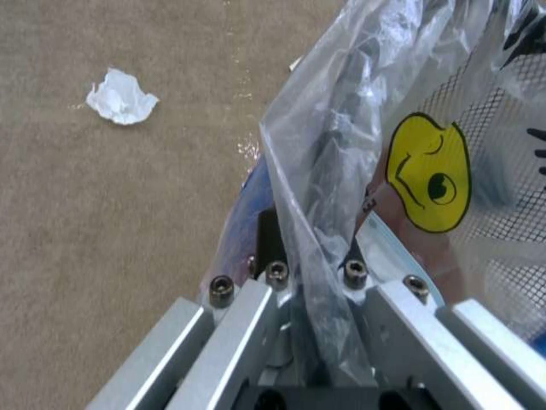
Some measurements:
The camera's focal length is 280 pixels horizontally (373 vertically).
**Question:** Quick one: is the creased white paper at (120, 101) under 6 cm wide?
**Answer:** no

